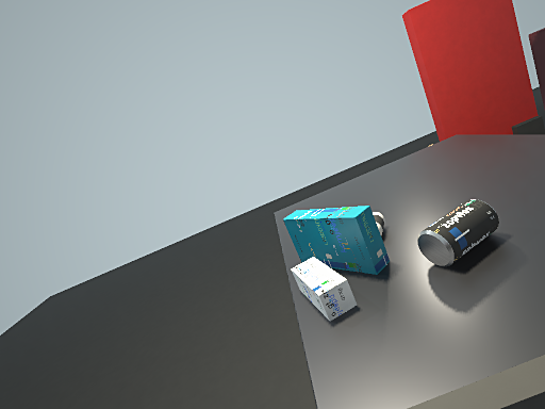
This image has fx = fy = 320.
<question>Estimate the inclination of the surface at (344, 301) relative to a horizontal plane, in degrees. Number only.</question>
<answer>90</answer>
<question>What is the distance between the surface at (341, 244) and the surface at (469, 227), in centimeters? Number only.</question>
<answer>21</answer>
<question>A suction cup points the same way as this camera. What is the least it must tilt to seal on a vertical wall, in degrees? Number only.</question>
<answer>12</answer>
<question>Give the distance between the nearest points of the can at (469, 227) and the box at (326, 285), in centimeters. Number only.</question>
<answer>14</answer>
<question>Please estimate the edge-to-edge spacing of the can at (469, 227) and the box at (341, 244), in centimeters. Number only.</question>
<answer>6</answer>
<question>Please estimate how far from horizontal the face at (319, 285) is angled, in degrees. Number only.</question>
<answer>1</answer>
